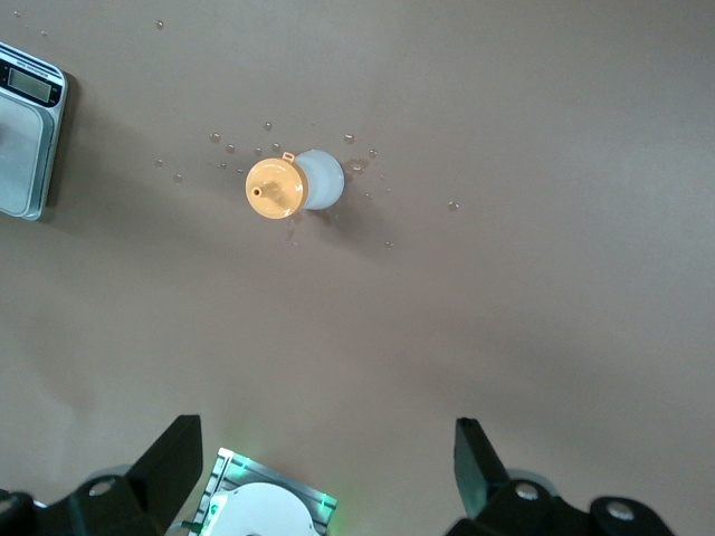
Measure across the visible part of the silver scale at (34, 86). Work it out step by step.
Physical size ≈ 20.0 cm
Edges: (33, 57), (33, 219)
Size in pixels = 219 - 57 = 162 px
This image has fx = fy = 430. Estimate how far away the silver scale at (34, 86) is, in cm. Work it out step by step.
Distance = focal length × physical size / size in pixels = 430 × 20.0 / 162 = 53.1 cm
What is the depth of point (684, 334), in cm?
51.6
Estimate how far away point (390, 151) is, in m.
0.510
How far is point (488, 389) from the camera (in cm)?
56.8
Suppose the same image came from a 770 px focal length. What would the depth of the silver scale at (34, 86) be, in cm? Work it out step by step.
Distance = focal length × physical size / size in pixels = 770 × 20.0 / 162 = 95.1 cm
